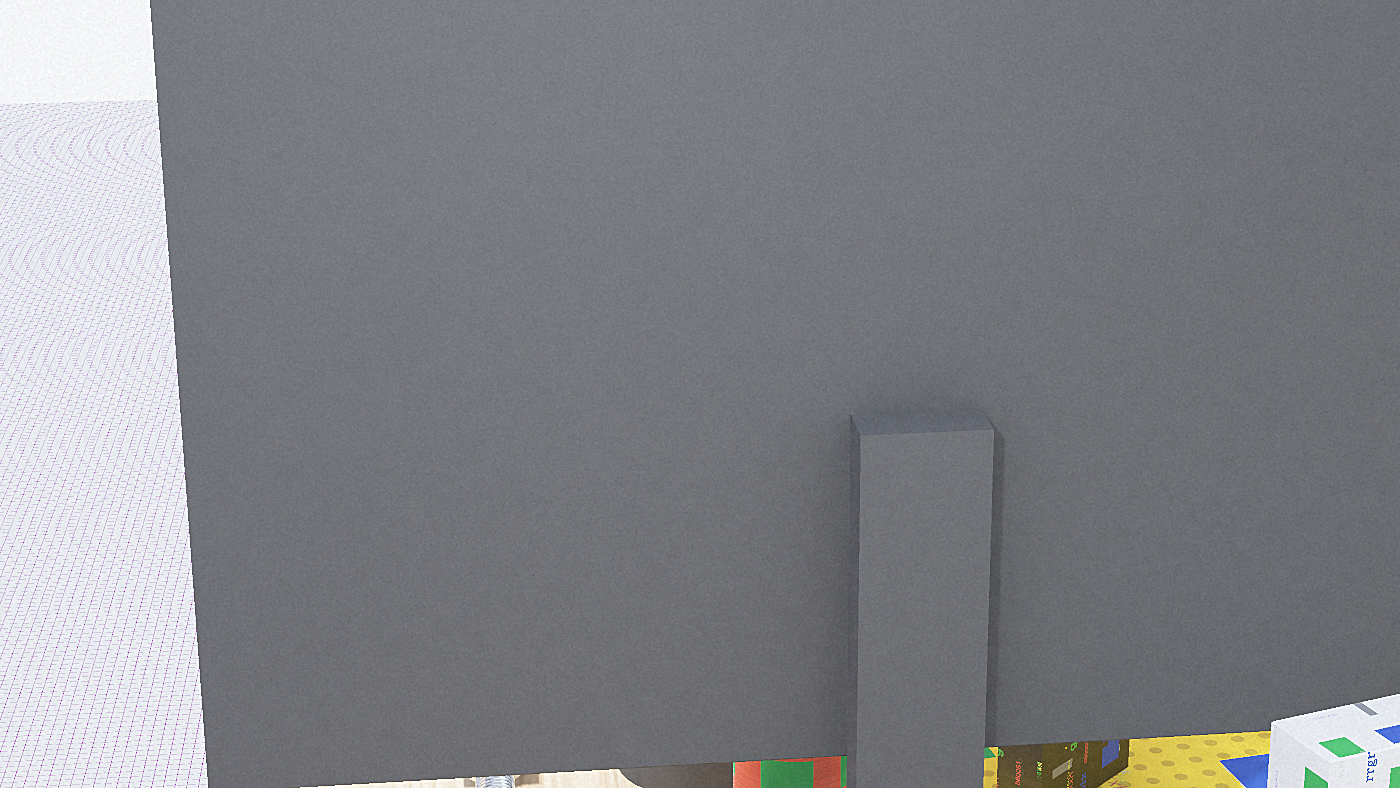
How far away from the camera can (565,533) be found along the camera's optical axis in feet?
3.78

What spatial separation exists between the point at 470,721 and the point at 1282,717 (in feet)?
1.17

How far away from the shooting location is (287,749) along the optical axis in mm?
1169

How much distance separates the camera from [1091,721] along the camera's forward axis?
120.8cm

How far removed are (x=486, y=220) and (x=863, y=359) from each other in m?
0.17

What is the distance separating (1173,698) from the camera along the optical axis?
47.59 inches

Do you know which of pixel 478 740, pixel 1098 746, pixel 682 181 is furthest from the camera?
pixel 1098 746

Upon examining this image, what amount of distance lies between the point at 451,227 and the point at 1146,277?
28.7 cm

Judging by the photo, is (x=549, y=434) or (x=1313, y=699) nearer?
(x=549, y=434)

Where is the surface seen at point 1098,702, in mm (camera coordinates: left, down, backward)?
(-173, 134, -1205)

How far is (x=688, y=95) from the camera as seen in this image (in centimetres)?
109.5

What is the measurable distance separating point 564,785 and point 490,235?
42.9 centimetres

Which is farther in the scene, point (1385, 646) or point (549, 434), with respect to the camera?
point (1385, 646)

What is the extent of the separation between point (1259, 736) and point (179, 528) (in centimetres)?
233.8

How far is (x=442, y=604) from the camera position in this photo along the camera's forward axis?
115.5 cm

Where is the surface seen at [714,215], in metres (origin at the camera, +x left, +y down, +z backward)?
(-0.006, -0.072, -1.113)

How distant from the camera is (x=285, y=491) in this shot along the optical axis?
3.711 feet

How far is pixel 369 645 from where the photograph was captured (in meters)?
1.16

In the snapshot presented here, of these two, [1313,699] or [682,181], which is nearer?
[682,181]

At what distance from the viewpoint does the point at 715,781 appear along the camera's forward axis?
1.42 m

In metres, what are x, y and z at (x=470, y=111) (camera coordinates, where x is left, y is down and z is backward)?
(0.090, -0.111, -1.088)

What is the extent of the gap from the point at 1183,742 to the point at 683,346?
486mm

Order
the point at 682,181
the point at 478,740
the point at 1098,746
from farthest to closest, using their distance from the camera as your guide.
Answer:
the point at 1098,746
the point at 478,740
the point at 682,181
